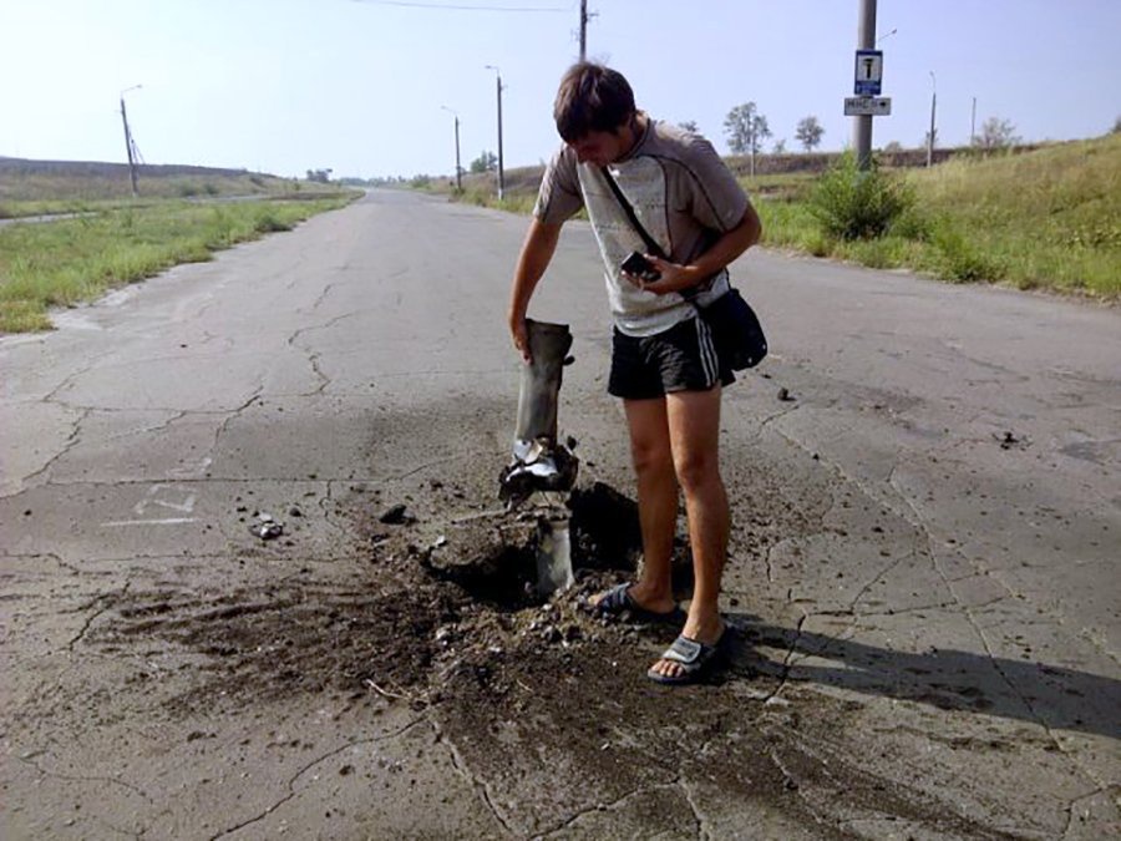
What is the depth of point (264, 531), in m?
4.273
